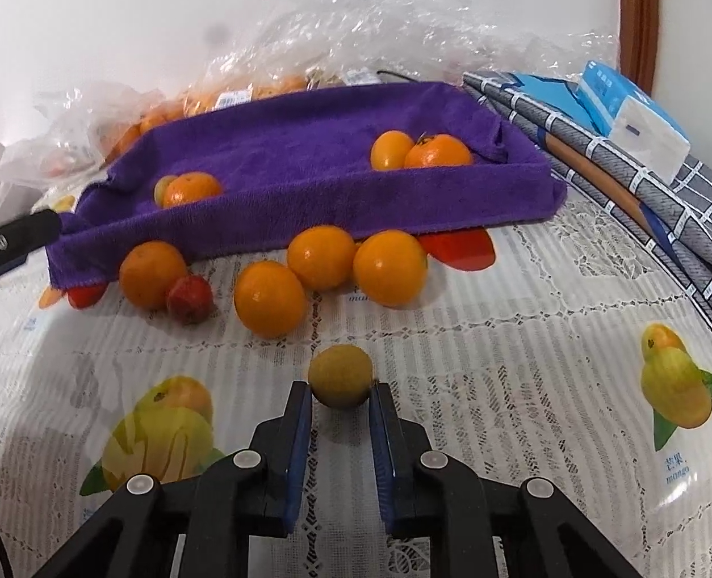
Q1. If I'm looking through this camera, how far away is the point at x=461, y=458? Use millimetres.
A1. 110 millimetres

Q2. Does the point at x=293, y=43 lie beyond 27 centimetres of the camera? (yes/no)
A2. yes

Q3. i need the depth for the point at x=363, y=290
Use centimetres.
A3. 15.7 centimetres

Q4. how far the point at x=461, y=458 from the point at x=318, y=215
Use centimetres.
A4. 13.6 centimetres

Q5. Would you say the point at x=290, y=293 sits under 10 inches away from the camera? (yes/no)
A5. yes

